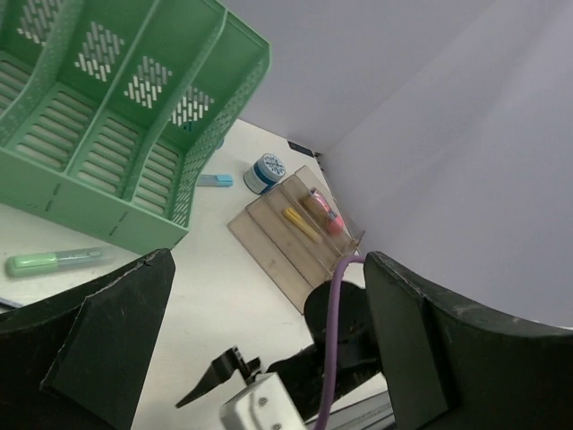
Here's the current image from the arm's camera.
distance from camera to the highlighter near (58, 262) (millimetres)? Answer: 416
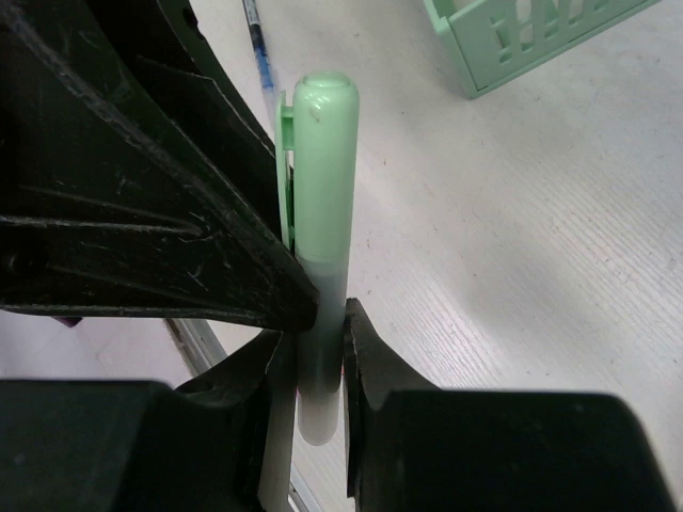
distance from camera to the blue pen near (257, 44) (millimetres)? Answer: 323
